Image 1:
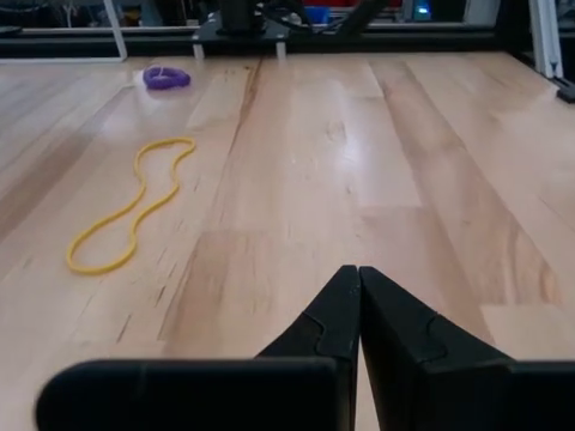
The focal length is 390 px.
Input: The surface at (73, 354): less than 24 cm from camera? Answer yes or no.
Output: Yes.
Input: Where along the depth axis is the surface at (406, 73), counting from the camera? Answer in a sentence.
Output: The camera is 44.2 cm from the surface at (406, 73).
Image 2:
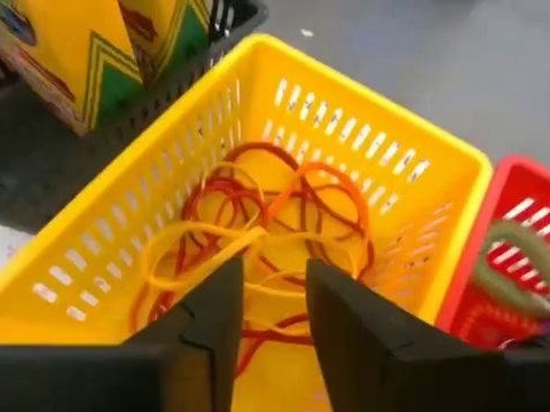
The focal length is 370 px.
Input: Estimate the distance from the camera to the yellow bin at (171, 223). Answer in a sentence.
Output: The yellow bin at (171, 223) sits about 16.6 cm away.
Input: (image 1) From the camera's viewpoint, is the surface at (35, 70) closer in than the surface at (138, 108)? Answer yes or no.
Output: No.
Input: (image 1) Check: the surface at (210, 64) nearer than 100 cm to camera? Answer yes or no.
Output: Yes.
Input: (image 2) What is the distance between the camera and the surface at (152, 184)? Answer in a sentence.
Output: I'd say 14.0 cm.
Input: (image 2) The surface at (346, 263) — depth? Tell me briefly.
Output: Maybe 17.8 cm.
